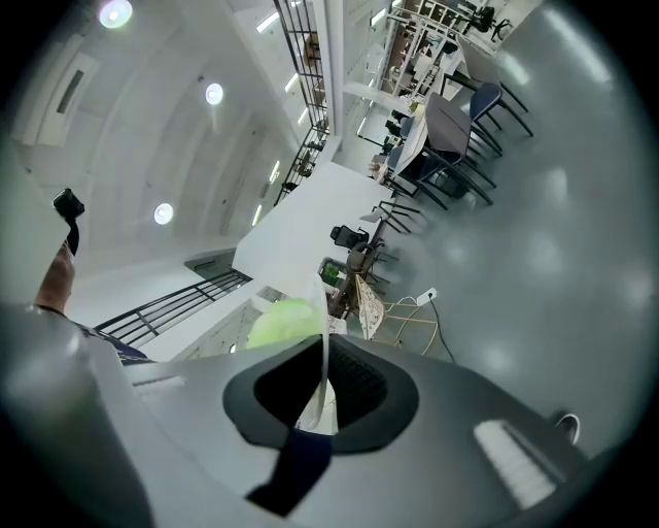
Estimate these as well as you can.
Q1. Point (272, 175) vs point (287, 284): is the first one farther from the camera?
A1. yes

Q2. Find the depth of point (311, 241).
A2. Point (311, 241) lies at roughly 432 cm from the camera.

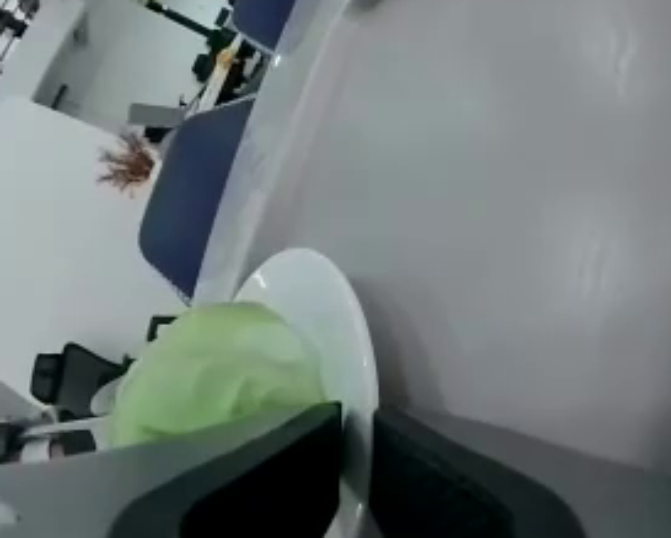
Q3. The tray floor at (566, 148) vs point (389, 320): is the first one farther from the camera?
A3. no

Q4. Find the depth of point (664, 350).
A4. Point (664, 350) lies at roughly 7 cm from the camera.

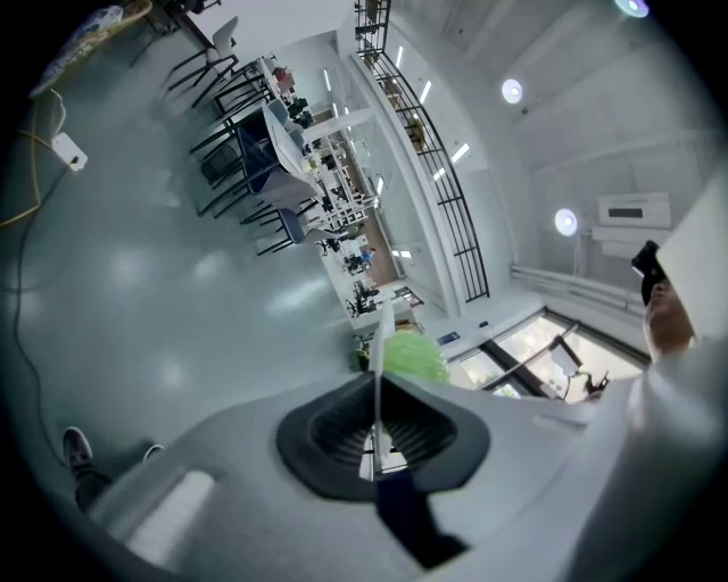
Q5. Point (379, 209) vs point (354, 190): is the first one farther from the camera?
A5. yes

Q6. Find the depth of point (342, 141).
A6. Point (342, 141) lies at roughly 364 cm from the camera.

